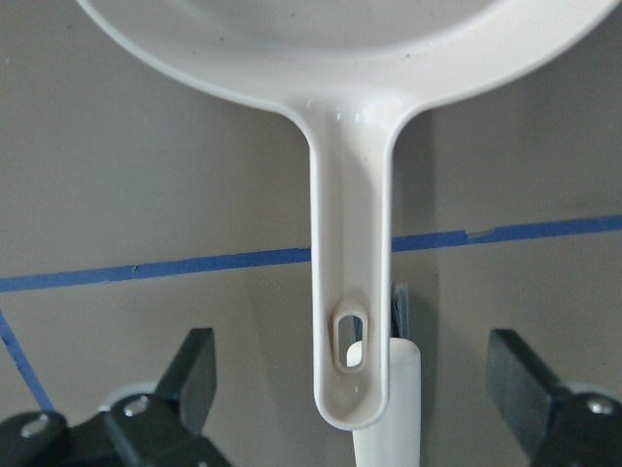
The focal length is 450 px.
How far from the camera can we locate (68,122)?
0.21 m

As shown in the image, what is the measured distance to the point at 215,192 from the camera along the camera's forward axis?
0.23 meters

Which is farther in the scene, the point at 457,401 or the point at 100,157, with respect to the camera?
the point at 457,401

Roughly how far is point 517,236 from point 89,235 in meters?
0.23

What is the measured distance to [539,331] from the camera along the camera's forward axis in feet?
0.85

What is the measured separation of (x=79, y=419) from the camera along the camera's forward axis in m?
0.30

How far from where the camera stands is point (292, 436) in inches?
11.67

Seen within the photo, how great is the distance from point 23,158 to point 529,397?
238 mm

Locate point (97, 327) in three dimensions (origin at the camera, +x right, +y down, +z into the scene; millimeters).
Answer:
(-128, 56, 265)

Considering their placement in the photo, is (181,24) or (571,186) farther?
(571,186)

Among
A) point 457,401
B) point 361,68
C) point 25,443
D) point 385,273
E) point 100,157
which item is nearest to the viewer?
point 25,443

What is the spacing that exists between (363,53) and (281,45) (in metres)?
0.04

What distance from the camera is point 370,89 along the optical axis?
6.34 inches

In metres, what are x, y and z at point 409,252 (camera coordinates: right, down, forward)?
(0.050, 0.011, 0.239)

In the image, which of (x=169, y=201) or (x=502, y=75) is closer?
(x=502, y=75)

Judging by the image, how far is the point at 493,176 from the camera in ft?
0.73

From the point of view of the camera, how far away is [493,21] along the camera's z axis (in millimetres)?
187

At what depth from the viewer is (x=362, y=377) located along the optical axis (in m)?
0.18

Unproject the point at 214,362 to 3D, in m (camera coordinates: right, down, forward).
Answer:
(-0.031, 0.039, 0.136)

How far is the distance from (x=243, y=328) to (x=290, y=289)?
3.9cm

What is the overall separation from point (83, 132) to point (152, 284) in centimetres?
8.7

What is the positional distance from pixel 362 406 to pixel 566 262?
14.4 centimetres

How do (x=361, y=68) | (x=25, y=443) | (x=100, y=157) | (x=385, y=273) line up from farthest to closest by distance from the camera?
(x=100, y=157)
(x=361, y=68)
(x=385, y=273)
(x=25, y=443)
